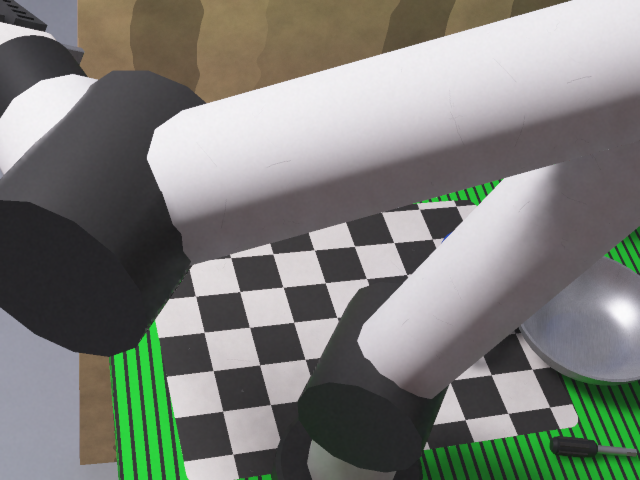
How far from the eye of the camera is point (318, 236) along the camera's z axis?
3.603ft

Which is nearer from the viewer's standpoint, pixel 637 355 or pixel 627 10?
pixel 627 10

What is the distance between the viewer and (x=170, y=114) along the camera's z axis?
0.50m

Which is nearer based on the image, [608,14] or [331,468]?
[608,14]

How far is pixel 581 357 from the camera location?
104.2 centimetres

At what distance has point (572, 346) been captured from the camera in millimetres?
1050

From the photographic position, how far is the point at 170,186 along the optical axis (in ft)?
1.55

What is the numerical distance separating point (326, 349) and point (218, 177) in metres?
0.33

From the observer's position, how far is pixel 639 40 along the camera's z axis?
470 mm

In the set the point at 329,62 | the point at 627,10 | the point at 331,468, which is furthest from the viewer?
the point at 329,62

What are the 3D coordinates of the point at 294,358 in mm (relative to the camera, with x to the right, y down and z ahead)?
(-24, 111, 989)

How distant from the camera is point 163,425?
0.92 meters

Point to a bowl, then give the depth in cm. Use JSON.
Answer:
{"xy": [591, 326], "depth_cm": 107.2}

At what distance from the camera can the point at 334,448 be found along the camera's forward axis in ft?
2.56

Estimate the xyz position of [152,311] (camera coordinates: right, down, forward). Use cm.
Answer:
(-7.5, 3.2, 47.2)

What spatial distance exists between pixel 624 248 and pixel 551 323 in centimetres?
16.0

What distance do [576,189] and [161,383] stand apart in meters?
0.50

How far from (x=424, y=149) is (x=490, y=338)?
0.757 feet
